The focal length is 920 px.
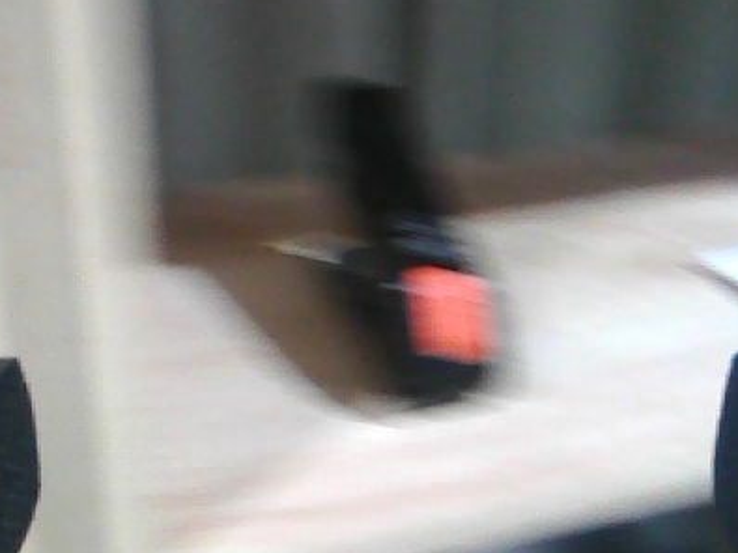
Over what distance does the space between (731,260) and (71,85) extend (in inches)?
12.99

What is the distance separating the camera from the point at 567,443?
1.047 feet

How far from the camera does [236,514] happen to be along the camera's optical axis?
287mm

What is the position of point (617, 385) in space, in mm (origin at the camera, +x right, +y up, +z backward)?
(92, -40, -346)

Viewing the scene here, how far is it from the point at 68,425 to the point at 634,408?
0.196m

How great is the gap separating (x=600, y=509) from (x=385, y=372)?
0.083 m

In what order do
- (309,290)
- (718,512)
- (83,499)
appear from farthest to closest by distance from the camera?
1. (309,290)
2. (83,499)
3. (718,512)

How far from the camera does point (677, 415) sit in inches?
13.08

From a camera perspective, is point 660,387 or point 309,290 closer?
point 660,387

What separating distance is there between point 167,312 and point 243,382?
0.200ft

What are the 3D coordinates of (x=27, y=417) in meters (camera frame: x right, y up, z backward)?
(-0.042, -0.017, -0.118)

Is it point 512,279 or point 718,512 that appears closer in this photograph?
point 718,512

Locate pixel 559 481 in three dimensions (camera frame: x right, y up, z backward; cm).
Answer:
(6.1, -6.5, -30.6)

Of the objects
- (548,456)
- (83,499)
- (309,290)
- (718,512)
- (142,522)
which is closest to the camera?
(718,512)

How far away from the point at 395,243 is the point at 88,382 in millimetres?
129

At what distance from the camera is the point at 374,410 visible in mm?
333

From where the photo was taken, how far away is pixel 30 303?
222mm

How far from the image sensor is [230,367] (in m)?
0.356

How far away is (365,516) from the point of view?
28.9 cm

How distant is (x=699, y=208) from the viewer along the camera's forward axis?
483 millimetres

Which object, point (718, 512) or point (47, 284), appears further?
point (47, 284)

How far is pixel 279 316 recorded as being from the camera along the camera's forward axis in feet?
1.274

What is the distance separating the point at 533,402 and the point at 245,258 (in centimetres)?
16.0
